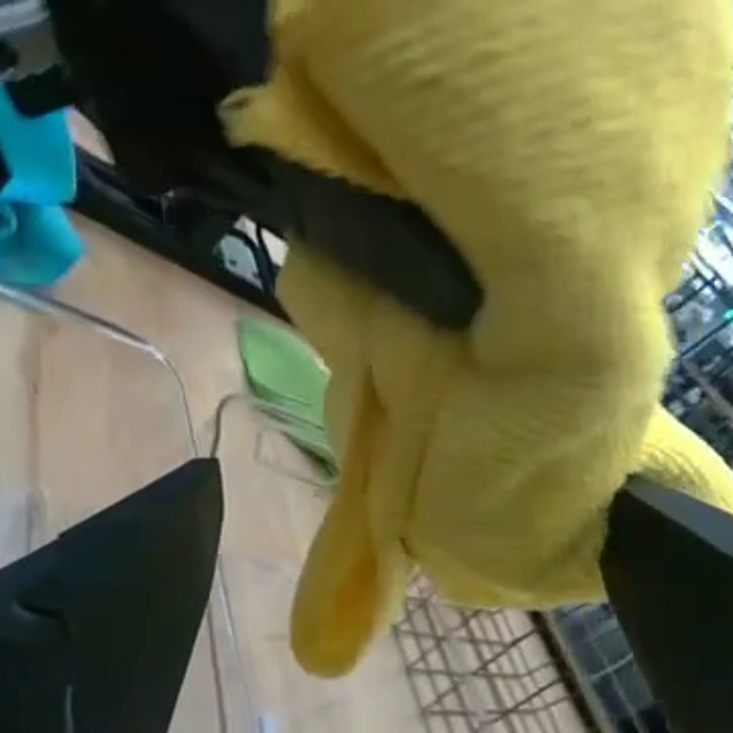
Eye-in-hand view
Q1. If you covered the right half of this photo with your hand, would most of the yellow cloth seen at (528, 113) still be visible?
A1. No

Q2. To shove the yellow cloth seen at (528, 113) toward the middle of the image, which side of it do you press on, right or left?
A2. Right

